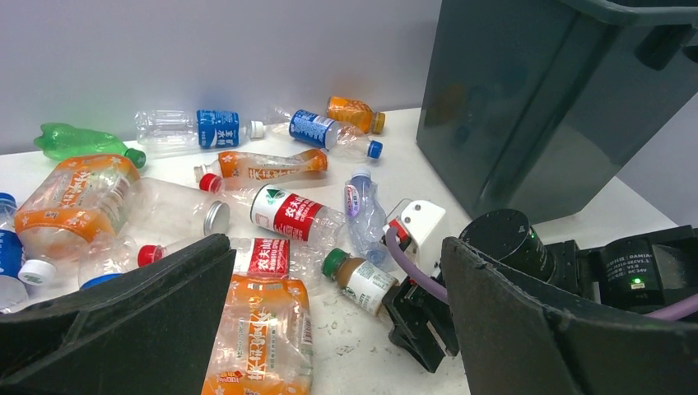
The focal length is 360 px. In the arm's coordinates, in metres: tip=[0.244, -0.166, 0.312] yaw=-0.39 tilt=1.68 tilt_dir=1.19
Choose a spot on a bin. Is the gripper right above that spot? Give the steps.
Bin: at (563, 76)
Going straight down, the gripper lands: below the image
Offset right in the image: about 0.230 m
Offset up in the image: about 0.259 m
Image right, in the arm's axes = (cos(yaw), sin(yaw)) = (cos(-0.39), sin(-0.39)) = (0.925, -0.380)
Image up, in the arm's axes = (-sin(yaw), cos(yaw)) = (0.380, 0.925)
Move = offset right * image right + offset up * image up = 0.230 * (0.925, -0.380) + 0.259 * (0.380, 0.925) = (0.311, 0.152) m
Goal = tip + move = (0.244, -0.166) + (0.311, 0.152) = (0.555, -0.014) m
Length of the move = sqrt(0.311^2 + 0.152^2) = 0.346 m
Lined up (within 0.02 m)? 0.346 >= 0.02, so no
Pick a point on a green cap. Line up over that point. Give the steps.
Green cap: at (335, 258)
Going straight down, the gripper lands: below the image
Offset right in the image: about 0.016 m
Offset up in the image: about 0.181 m
Image right, in the arm's axes = (cos(yaw), sin(yaw)) = (cos(-0.39), sin(-0.39)) = (0.925, -0.380)
Image up, in the arm's axes = (-sin(yaw), cos(yaw)) = (0.380, 0.925)
Move = offset right * image right + offset up * image up = 0.016 * (0.925, -0.380) + 0.181 * (0.380, 0.925) = (0.084, 0.161) m
Goal = tip + move = (0.244, -0.166) + (0.084, 0.161) = (0.328, -0.005) m
Length of the move = sqrt(0.084^2 + 0.161^2) = 0.182 m
Lined up before moving (within 0.02 m)? 0.182 >= 0.02, so no
